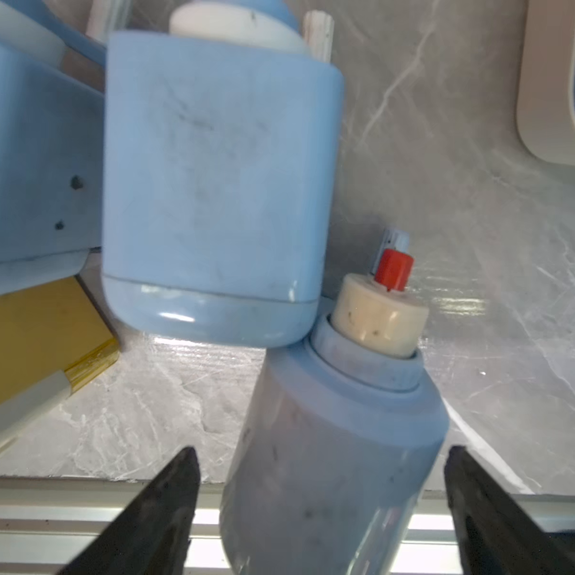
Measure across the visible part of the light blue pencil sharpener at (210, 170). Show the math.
True span ≈ 5.1 cm
Edge pixels: (104, 167), (333, 175)
Apparent span = √((333 - 104)² + (175 - 167)²) = 229 px
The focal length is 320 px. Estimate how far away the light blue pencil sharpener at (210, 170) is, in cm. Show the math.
Distance from the camera = focal length × true span / apparent span = 320 × 5.1 / 229 = 7.1 cm
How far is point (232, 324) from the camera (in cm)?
7.5
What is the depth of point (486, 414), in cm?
16.9
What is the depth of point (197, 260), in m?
0.072
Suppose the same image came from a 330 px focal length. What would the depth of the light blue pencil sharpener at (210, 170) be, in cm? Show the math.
Distance from the camera = focal length × true span / apparent span = 330 × 5.1 / 229 = 7.3 cm
